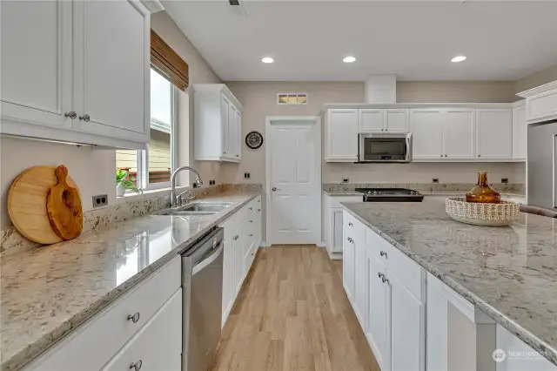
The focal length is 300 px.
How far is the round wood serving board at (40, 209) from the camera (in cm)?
125.4
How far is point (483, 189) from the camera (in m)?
1.604
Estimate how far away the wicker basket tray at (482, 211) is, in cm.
151.2
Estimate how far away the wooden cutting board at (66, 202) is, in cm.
139.2
